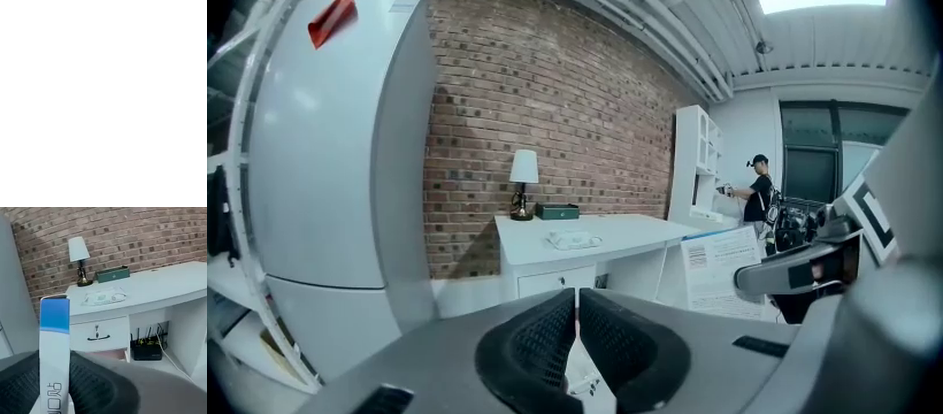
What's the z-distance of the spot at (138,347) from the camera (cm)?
Roughly 140.8 cm.
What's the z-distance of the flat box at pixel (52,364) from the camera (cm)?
Roughly 9.3 cm.
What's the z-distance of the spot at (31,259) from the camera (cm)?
Roughly 98.5 cm.
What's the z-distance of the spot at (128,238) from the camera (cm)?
Roughly 107.2 cm.
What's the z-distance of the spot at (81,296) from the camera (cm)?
Roughly 79.1 cm.
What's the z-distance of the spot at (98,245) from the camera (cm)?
Roughly 105.2 cm.
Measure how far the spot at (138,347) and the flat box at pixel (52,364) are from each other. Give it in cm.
Roughly 141.8 cm.
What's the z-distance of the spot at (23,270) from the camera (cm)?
Roughly 101.0 cm.
